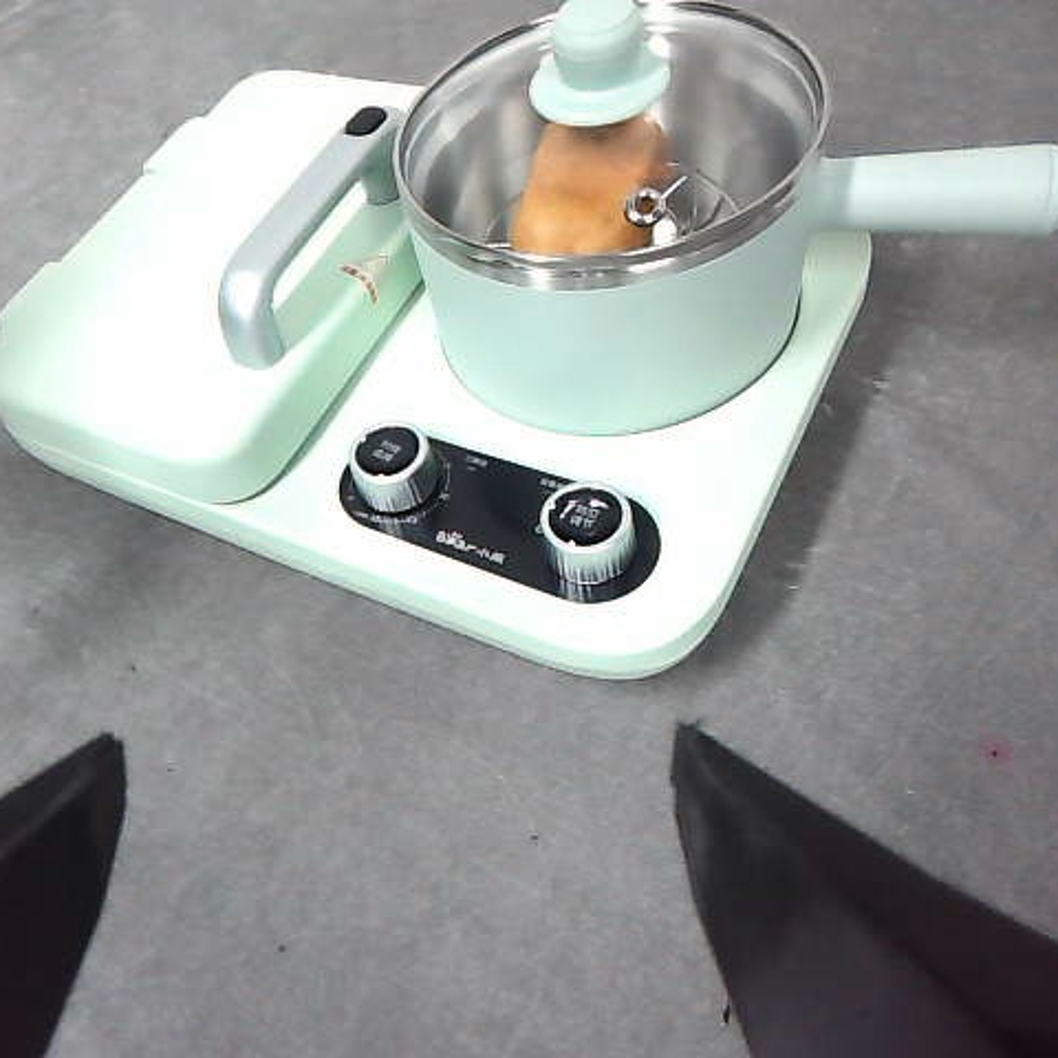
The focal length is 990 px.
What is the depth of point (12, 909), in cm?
9.3
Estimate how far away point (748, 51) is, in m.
0.38
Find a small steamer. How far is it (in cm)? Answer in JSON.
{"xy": [624, 333], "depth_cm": 35.5}
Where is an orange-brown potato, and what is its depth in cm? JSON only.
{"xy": [583, 188], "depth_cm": 36.4}
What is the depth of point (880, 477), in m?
0.42
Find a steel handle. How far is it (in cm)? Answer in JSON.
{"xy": [292, 234], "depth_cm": 41.0}
